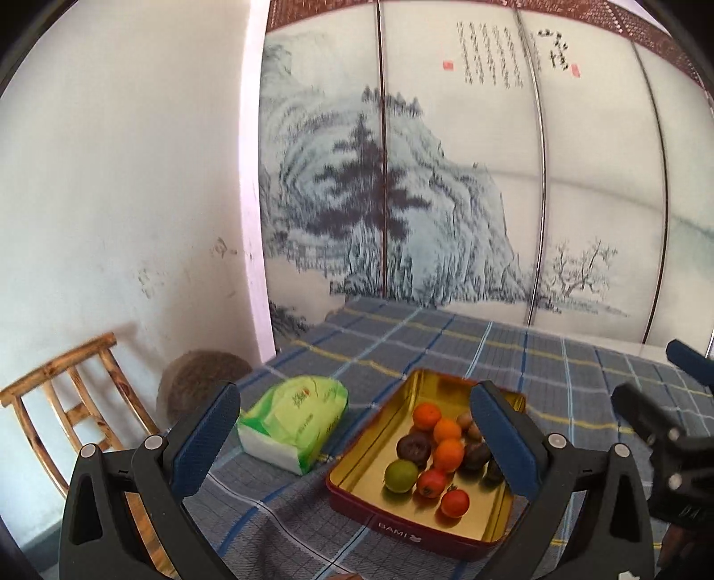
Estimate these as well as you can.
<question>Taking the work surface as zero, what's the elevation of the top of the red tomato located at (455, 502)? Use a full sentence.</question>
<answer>The top of the red tomato located at (455, 502) is 2.8 centimeters above the work surface.</answer>
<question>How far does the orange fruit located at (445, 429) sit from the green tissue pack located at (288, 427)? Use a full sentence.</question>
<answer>The distance of the green tissue pack located at (288, 427) from the orange fruit located at (445, 429) is about 18.5 centimeters.</answer>
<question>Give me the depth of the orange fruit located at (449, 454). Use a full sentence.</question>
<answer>The distance from the camera to the orange fruit located at (449, 454) is 25.5 centimeters.</answer>
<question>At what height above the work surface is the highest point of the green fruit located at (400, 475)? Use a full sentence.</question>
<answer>The top of the green fruit located at (400, 475) is 3.4 centimeters above the work surface.</answer>
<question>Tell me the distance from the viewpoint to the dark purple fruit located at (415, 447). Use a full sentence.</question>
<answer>The z-distance from the camera to the dark purple fruit located at (415, 447) is 27.8 centimeters.</answer>
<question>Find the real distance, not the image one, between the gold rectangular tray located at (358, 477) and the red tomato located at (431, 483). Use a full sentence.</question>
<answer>The estimated distance from the red tomato located at (431, 483) to the gold rectangular tray located at (358, 477) is 8.5 centimeters.</answer>
